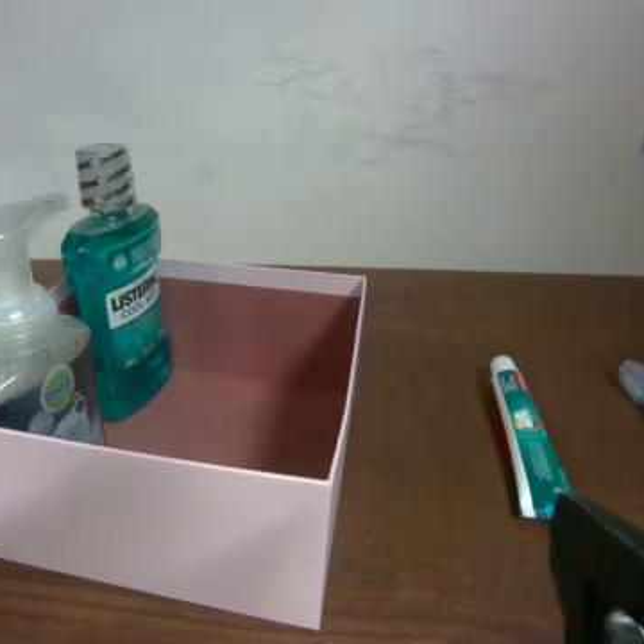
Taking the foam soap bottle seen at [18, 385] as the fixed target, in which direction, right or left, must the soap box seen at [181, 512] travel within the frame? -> left
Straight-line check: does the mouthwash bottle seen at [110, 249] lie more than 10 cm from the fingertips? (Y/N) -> Y
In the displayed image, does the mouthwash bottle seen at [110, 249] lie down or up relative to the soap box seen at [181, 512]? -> up
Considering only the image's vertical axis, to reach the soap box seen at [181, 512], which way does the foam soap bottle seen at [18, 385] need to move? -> down
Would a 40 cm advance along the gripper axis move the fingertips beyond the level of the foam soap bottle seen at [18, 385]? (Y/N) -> Y
